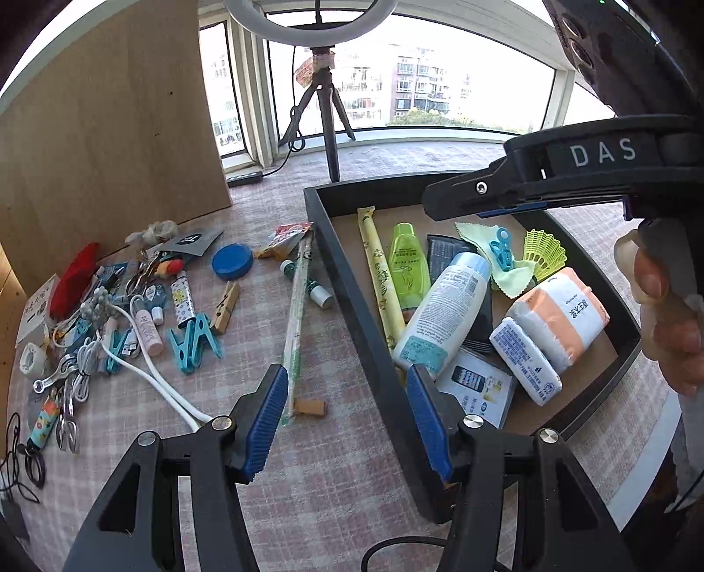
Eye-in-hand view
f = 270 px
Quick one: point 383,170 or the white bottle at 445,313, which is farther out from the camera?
point 383,170
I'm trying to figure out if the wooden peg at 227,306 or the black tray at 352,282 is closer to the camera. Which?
the black tray
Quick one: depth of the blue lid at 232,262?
28.2 centimeters
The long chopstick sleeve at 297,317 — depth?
23.1 centimeters
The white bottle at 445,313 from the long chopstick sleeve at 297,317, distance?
12.2 centimeters
